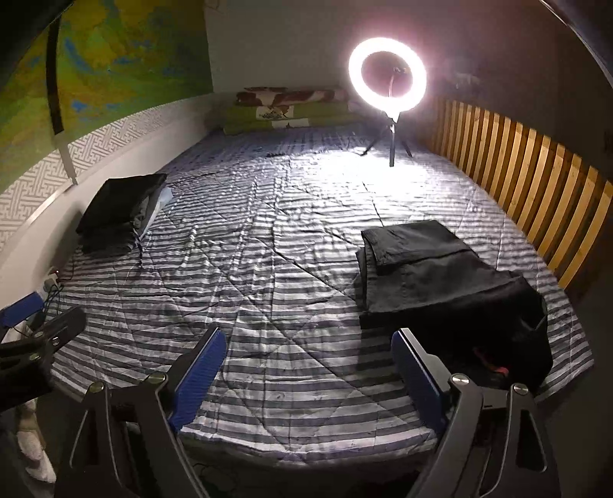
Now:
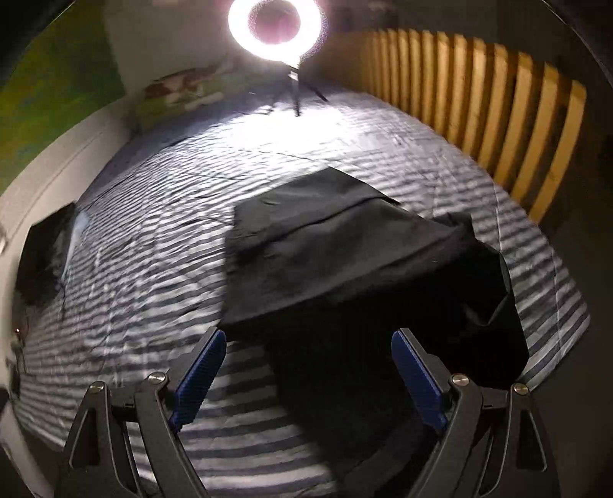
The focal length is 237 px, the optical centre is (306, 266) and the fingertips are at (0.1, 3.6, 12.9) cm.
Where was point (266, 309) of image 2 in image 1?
[405, 307]
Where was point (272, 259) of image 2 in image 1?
[407, 275]
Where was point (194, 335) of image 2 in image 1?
[327, 320]
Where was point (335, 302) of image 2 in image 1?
[453, 309]
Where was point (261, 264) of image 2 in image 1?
[398, 277]
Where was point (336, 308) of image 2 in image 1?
[454, 312]
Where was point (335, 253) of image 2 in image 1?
[448, 280]
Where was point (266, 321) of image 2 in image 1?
[400, 316]
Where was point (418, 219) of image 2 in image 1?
[494, 270]
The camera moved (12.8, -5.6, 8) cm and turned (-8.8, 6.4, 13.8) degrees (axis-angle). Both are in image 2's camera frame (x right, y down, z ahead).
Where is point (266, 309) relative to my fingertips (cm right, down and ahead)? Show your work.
Match in image 1: (405, 307)
Lens distortion: too large to triangulate
Depth ≈ 19.9 cm
Right of the camera = (x − centre x) × depth ÷ focal length = (266 − 306) × 19.9 ÷ 237 = -3.4 cm
Down from the camera = (y − centre y) × depth ÷ focal length = (309 − 266) × 19.9 ÷ 237 = 3.6 cm
From the fingertips = (right, down, depth) − fingertips = (-3.4, 3.6, 19.9) − (0.1, 3.6, 12.9) = (-3.5, 0.0, 7.0) cm
Between the fingers? no
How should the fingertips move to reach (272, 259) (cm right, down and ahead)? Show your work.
Match in image 1: (407, 275)
Lens distortion: too large to triangulate
Depth ≈ 23.0 cm
Right of the camera = (x − centre x) × depth ÷ focal length = (272 − 306) × 23.0 ÷ 237 = -3.3 cm
Down from the camera = (y − centre y) × depth ÷ focal length = (259 − 266) × 23.0 ÷ 237 = -0.7 cm
From the fingertips = (right, down, depth) − fingertips = (-3.3, -0.7, 23.0) − (0.1, 3.6, 12.9) = (-3.4, -4.3, 10.1) cm
Between the fingers? no
